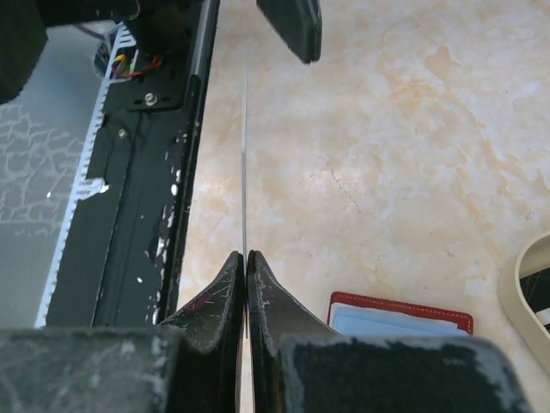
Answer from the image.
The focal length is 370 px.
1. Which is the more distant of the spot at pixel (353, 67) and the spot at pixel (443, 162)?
The spot at pixel (353, 67) is more distant.
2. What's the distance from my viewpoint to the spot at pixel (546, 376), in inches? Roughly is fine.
10 inches.
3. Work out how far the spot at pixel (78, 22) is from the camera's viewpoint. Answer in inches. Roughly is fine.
I'd estimate 6 inches.
